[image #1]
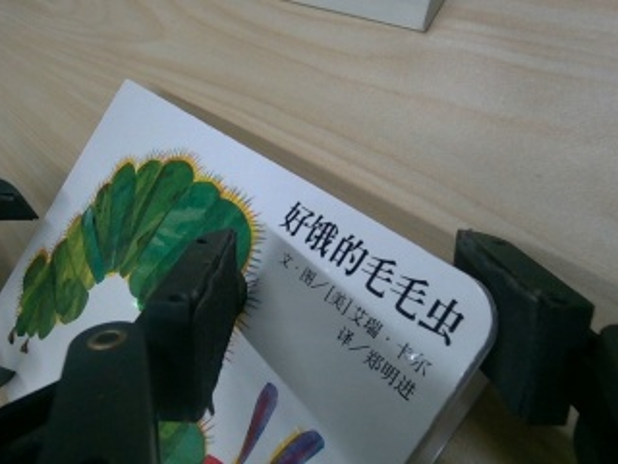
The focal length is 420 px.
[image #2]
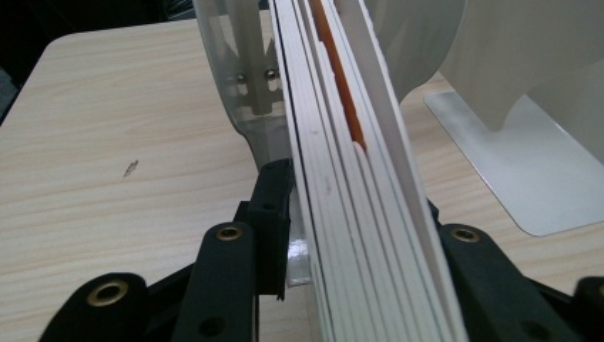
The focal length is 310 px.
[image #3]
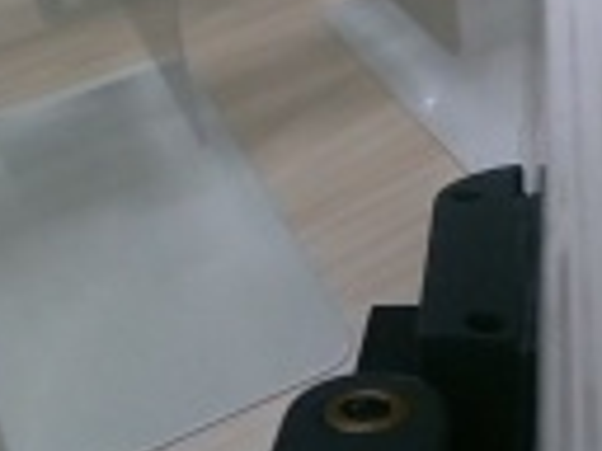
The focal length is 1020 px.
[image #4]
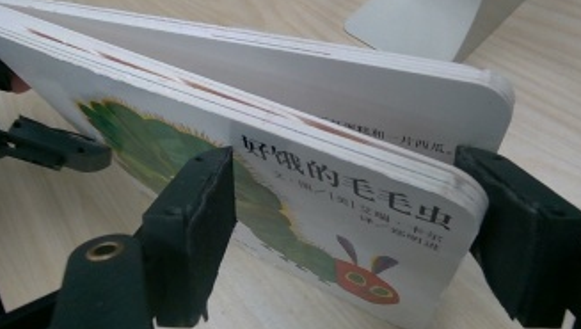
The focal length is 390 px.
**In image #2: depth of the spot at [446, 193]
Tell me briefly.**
From the lens, the spot at [446, 193] is about 201mm away.

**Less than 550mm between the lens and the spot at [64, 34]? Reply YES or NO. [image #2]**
NO

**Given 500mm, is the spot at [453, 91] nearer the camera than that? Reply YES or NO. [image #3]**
YES

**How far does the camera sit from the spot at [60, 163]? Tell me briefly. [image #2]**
The spot at [60, 163] lies at roughly 224mm from the camera.

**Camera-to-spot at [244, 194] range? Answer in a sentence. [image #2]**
The image puts the spot at [244, 194] at a depth of 204mm.

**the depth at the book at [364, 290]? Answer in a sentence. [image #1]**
The estimated depth of the book at [364, 290] from the camera is 90mm.

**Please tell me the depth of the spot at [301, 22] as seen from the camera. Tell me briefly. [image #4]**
Measured from the camera, the spot at [301, 22] is 279mm away.

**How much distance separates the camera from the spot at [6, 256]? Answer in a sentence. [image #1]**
In camera coordinates, the spot at [6, 256] has a depth of 227mm.

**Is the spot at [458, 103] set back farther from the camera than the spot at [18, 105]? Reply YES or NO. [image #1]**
NO

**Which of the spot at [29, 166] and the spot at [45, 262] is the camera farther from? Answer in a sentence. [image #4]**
Between the spot at [29, 166] and the spot at [45, 262], the object deeper in the scene is the spot at [29, 166].

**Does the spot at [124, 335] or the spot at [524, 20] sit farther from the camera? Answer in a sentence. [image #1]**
Of the pair the spot at [124, 335] and the spot at [524, 20], the one farther out is the spot at [524, 20].

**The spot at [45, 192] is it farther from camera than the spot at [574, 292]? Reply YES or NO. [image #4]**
YES

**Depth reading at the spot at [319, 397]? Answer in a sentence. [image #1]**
The distance between the lens and the spot at [319, 397] is 90mm.

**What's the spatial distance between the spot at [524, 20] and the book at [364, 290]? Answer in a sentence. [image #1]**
distance from the spot at [524, 20] to the book at [364, 290] is roughly 95mm

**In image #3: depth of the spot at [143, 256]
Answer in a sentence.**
Along the camera's viewing axis, the spot at [143, 256] is 292mm out.

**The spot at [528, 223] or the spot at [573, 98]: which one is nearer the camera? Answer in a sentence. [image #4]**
Between the spot at [573, 98] and the spot at [528, 223], the nearer to the camera turns out to be the spot at [528, 223].

